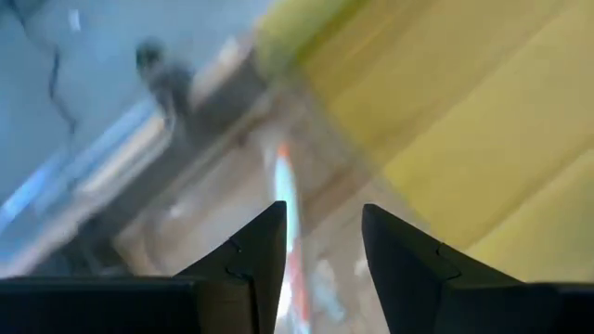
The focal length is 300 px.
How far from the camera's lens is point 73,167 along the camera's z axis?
25.1 centimetres

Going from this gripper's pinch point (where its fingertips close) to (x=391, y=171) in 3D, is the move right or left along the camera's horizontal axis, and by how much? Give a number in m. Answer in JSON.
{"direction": "right", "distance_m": 0.055}

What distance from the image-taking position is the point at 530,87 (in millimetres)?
205

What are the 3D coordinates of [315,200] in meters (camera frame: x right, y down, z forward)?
(0.012, 0.023, 0.220)

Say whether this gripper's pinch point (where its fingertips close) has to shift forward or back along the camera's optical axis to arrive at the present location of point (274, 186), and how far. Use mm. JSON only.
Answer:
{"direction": "forward", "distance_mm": 116}

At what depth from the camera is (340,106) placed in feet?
0.724

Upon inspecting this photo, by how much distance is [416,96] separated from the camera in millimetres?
214

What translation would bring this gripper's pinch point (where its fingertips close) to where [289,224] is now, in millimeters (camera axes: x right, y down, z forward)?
(-18, 21, 112)

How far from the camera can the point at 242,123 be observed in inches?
9.11

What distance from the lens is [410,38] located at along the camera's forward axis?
216 mm

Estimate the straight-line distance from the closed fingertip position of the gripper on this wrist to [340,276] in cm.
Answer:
12.2

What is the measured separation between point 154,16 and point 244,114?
11.6 centimetres

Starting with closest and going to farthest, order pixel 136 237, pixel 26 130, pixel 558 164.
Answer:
pixel 558 164
pixel 136 237
pixel 26 130

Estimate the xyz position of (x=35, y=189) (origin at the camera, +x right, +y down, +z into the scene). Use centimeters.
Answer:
(-22.6, 1.7, 25.5)

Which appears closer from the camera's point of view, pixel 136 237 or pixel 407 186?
pixel 407 186

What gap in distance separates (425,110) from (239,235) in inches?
7.10

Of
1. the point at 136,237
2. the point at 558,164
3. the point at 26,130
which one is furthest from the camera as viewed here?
the point at 26,130

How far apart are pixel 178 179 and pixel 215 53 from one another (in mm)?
104

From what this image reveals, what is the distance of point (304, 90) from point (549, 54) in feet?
0.559

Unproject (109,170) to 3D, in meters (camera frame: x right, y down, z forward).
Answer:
(-0.156, 0.000, 0.245)

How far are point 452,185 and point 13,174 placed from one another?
0.359m

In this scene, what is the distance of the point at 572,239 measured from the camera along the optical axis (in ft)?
0.646

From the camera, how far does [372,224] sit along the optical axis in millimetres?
94

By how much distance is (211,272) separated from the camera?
60 mm

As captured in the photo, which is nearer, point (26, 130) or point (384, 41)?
point (384, 41)

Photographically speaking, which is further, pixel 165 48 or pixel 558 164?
pixel 165 48

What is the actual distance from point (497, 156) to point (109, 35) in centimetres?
31.9
